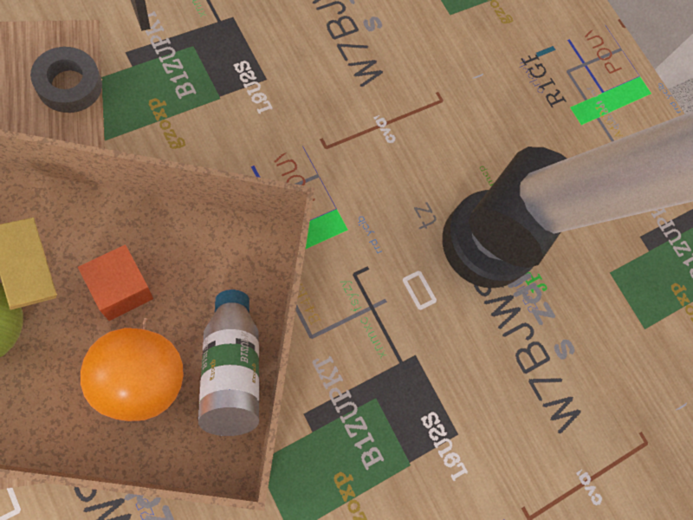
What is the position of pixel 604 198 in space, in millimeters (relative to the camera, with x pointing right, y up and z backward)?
(176, 42, -448)

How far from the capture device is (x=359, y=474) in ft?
1.870

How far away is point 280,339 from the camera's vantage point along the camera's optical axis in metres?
0.590

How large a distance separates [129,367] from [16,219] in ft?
0.656

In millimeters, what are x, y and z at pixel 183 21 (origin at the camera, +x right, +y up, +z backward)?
(-168, 245, -675)

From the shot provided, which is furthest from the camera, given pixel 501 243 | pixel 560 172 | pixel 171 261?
pixel 171 261

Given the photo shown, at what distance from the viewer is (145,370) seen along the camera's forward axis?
0.492 metres

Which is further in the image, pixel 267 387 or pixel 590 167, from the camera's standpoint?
pixel 267 387

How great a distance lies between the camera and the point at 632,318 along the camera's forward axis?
65.7 centimetres

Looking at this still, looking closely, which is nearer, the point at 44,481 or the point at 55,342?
the point at 44,481

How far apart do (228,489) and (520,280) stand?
336 millimetres

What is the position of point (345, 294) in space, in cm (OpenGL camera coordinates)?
(-0.1, -3.2, -61.6)

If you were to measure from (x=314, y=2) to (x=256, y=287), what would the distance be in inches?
12.76

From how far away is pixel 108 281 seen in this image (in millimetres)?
539

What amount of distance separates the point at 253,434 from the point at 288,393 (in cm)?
4.7

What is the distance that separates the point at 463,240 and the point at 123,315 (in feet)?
1.031

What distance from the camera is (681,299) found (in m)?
0.672

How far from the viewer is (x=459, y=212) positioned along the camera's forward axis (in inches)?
24.47

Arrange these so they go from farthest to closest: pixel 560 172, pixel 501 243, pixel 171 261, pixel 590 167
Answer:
pixel 171 261 > pixel 501 243 > pixel 560 172 > pixel 590 167

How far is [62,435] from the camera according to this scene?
21.18 inches

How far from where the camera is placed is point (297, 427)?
1.881ft

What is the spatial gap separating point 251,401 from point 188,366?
0.321ft
